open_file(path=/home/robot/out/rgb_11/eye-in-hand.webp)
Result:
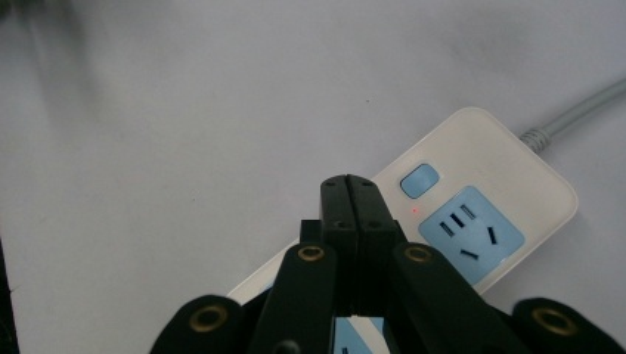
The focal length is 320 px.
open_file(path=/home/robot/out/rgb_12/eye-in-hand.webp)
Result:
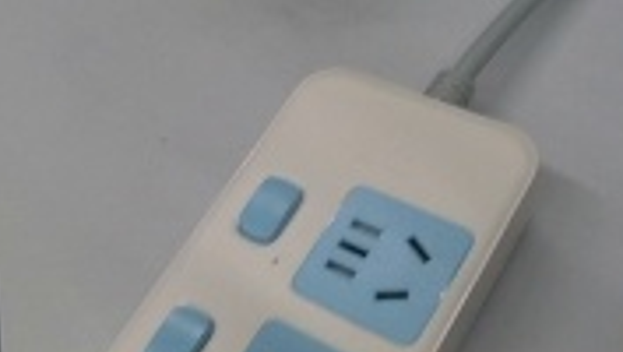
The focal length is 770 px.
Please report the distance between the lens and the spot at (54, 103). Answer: roughly 0.272 m
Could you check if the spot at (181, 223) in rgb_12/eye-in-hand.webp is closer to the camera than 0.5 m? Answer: yes
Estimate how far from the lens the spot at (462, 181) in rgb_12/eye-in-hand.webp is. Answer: roughly 0.197 m
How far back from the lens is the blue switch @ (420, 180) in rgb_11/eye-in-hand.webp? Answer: roughly 0.155 m
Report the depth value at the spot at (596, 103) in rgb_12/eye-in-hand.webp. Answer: roughly 0.238 m
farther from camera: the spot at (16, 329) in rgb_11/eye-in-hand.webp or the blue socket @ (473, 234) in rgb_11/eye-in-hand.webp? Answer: the spot at (16, 329) in rgb_11/eye-in-hand.webp
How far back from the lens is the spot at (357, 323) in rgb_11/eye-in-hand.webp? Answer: roughly 0.140 m
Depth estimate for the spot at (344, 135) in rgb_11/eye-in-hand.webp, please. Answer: roughly 0.199 m
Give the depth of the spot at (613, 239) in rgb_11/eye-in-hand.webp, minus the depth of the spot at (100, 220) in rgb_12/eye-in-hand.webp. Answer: -0.081 m
